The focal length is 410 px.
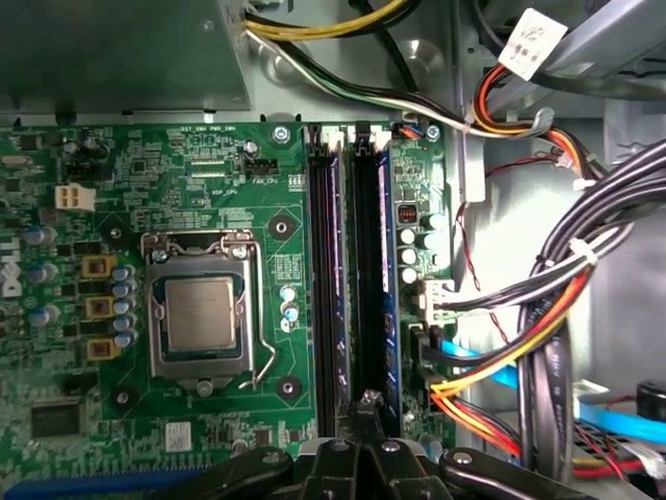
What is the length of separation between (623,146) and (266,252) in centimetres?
15.5

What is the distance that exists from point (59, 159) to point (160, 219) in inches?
2.05

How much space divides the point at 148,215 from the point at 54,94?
0.06 meters

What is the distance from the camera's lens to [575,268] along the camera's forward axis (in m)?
0.15

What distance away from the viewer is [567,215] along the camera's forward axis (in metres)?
0.16

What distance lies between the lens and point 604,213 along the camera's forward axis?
5.83 inches

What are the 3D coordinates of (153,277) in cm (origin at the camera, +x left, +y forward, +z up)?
(8.0, 18.4, -1.0)

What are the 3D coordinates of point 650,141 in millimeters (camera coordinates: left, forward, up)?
(-125, 160, 45)

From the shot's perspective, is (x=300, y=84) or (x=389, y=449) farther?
(x=300, y=84)

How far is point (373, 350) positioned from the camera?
192 millimetres

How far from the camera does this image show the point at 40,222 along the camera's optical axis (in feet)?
0.60

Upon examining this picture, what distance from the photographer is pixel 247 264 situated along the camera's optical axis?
18.8cm

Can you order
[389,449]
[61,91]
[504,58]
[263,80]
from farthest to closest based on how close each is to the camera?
1. [263,80]
2. [61,91]
3. [504,58]
4. [389,449]

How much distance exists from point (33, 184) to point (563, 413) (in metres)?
0.24

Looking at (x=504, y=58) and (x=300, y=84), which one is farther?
(x=300, y=84)

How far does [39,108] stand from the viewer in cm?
18.5

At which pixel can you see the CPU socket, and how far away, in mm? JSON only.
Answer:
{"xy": [203, 314], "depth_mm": 185}

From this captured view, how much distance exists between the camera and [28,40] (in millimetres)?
129
